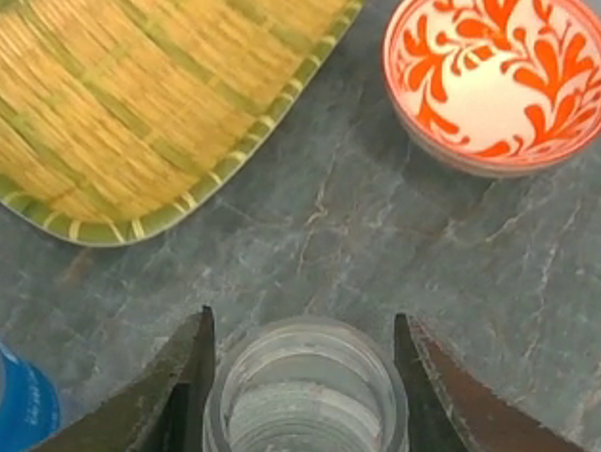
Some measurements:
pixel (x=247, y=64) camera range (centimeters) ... 40.5
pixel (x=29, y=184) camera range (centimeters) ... 36.7
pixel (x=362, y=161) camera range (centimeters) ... 40.1
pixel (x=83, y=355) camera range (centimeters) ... 35.8
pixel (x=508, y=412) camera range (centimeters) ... 9.5
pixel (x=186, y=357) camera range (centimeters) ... 11.9
